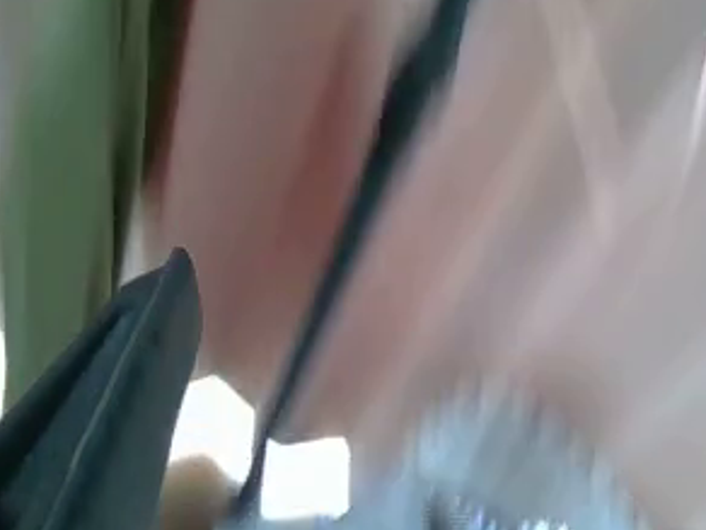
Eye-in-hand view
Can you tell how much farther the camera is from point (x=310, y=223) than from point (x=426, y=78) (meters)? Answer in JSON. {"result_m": 0.405}
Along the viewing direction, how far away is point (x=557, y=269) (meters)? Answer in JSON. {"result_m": 0.824}
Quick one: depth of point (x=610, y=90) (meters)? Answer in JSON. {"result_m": 0.662}
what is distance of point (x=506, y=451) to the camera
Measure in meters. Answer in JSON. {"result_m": 0.770}
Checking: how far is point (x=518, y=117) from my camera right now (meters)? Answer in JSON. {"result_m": 0.695}
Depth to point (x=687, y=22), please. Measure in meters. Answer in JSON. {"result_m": 0.606}
